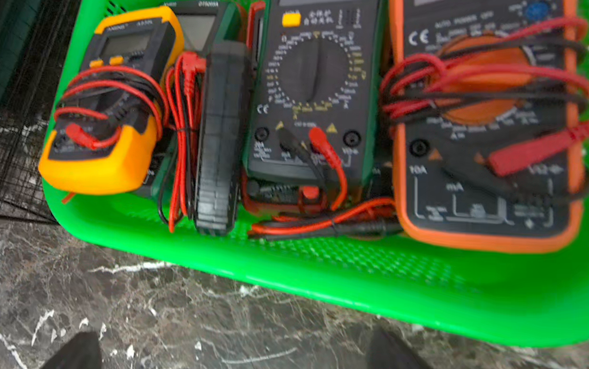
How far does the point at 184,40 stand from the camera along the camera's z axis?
0.835ft

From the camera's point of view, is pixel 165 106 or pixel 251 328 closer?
pixel 165 106

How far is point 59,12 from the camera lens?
0.854 feet

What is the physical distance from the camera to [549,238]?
17.4 cm

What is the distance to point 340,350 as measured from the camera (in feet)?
0.898

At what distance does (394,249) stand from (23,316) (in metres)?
0.384

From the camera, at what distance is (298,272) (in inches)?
7.46

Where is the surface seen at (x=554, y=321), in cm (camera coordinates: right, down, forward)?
(11.4, 5.7, 17.5)

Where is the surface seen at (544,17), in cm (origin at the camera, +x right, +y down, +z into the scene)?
(11.7, -7.6, 17.8)

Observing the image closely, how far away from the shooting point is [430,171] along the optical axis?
19.1 cm

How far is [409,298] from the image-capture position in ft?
0.596

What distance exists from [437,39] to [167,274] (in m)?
0.277

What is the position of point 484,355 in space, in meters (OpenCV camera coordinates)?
(0.129, 0.111, 0.264)

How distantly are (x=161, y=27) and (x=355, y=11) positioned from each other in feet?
0.443

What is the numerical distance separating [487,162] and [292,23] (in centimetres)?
14.0

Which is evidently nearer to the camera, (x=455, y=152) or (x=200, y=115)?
(x=455, y=152)

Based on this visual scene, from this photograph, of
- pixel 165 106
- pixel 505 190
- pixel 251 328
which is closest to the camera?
pixel 505 190

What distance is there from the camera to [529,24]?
0.590ft

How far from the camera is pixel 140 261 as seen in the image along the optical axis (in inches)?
12.03

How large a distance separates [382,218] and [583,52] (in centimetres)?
11.7

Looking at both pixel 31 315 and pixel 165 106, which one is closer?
pixel 165 106

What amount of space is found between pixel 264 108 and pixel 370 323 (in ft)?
0.584

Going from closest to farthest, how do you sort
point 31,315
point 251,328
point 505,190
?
point 505,190 → point 251,328 → point 31,315
